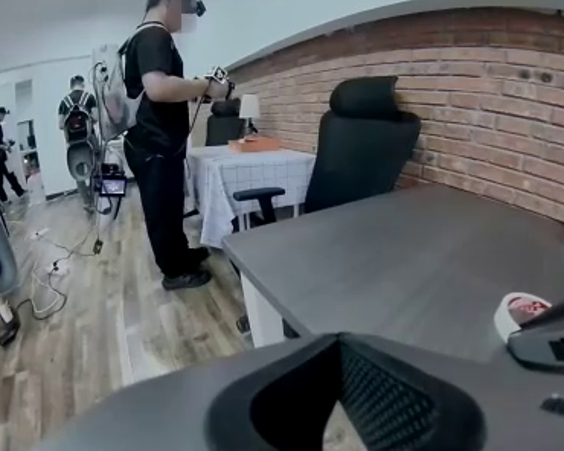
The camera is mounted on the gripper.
1. which one is more distant the black office chair at (x=360, y=148) or the spot at (x=494, y=311)
That would be the black office chair at (x=360, y=148).
2. What is the depth separation between the spot at (x=337, y=296) and the spot at (x=224, y=217), the farther of the two?
Roughly 78.4 cm.
3. What's the camera's distance to the white cloth at (x=246, y=174)?
104.2 cm.
4. The white cloth at (x=246, y=174) and the black office chair at (x=360, y=148): distance?
51.3 cm
5. Which sits further from the lens, the spot at (x=192, y=337) or the spot at (x=298, y=226)?
I think the spot at (x=192, y=337).
6. how far away is the spot at (x=252, y=51) from the camera in this shot
Approximately 138.6 cm.
7. Give me the depth of the spot at (x=163, y=319).
Roughly 109.8 cm.
